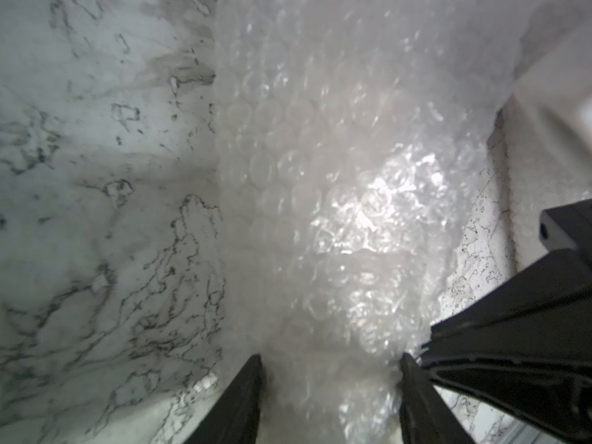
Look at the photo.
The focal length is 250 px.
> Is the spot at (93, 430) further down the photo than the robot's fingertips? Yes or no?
yes
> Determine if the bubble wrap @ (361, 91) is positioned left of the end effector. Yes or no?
no
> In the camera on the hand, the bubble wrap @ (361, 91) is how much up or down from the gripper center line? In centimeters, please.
up by 8.8
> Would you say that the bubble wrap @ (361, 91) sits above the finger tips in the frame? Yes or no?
yes
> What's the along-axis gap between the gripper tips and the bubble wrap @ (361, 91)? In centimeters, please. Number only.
1.1
